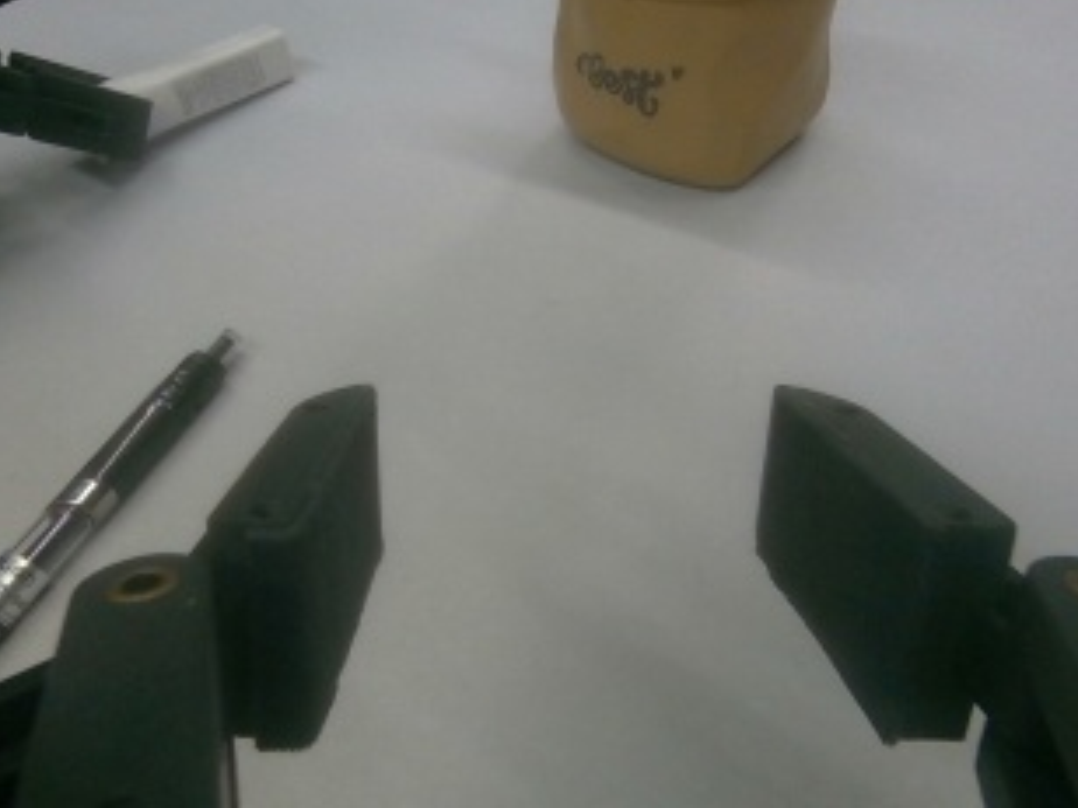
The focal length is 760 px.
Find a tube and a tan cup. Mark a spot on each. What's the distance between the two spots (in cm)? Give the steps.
Tube: at (222, 75), depth ≈ 31.2 cm
Tan cup: at (691, 75), depth ≈ 20.7 cm
Difference in the image plane ≈ 17.3 cm
Depth difference = 31.2 − 20.7 = 10.5 cm
Straight-line distance = √(difference in the image plane² + depth difference²) = √(17.3² + 10.5²) = 20.2 cm
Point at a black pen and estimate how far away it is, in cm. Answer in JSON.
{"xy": [96, 484], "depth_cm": 17.8}
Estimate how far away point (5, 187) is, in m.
0.301
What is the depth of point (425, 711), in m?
0.143
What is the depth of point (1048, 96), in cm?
24.7
